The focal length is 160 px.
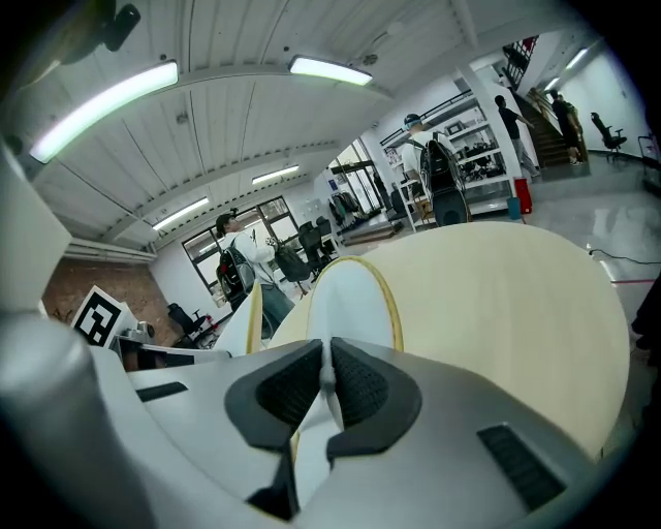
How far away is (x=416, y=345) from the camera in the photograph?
0.248 meters

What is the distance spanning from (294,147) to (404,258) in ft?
12.367

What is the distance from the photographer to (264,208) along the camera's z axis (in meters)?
4.554

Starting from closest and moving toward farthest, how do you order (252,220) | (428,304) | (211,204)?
(428,304) → (211,204) → (252,220)

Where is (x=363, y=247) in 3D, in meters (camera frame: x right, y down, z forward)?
(0.939, -0.339, 3.980)

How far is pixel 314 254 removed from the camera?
9.103 ft

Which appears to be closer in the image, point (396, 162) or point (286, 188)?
point (396, 162)

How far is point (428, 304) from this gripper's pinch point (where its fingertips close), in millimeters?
334

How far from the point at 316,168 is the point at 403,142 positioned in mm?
3094

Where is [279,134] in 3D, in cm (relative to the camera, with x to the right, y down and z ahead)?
(-88.2, -234.9, 240.1)

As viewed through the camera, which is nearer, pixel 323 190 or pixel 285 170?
pixel 285 170

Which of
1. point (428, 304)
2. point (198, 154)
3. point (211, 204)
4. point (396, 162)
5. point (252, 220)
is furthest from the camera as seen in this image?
point (252, 220)

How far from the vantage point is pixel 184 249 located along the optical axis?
3515 millimetres

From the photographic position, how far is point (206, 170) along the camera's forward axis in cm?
217.2

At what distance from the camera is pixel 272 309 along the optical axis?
142.2 cm

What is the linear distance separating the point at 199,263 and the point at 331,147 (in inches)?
194.13

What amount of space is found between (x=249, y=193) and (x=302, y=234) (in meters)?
3.006

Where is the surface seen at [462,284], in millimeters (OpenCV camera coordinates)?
(333, 59, 312)

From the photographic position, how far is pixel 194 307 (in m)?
3.521

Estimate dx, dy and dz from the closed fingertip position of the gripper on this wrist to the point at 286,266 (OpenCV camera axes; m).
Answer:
(-0.419, 0.005, 1.527)

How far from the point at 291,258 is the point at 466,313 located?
4.981 ft

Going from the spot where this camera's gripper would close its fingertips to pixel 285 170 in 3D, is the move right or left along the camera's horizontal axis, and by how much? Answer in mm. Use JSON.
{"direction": "left", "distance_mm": 954}

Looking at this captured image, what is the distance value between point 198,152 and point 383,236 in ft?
13.021

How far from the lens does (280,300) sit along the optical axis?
4.811 feet

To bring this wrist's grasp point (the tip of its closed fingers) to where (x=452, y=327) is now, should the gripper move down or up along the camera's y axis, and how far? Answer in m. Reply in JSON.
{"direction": "down", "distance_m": 0.073}

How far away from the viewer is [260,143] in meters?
2.366

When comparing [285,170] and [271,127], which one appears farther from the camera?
[285,170]
